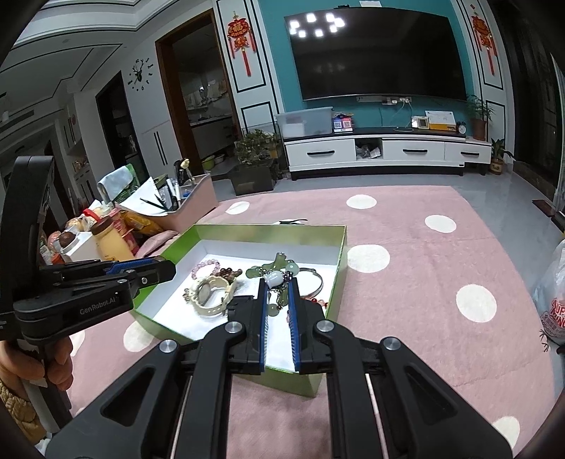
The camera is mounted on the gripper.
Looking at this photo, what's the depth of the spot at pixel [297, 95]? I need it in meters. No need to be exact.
It's about 1.78 meters away.
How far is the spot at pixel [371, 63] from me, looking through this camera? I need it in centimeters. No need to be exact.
Roughly 138 centimeters.
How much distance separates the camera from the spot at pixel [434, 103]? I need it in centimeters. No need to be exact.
Roughly 140 centimeters.
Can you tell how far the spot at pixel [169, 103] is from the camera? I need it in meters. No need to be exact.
Maybe 2.10 meters.
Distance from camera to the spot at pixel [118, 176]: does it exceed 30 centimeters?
Yes.
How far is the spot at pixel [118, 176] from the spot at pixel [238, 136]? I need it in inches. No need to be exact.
Looks like 70 inches.
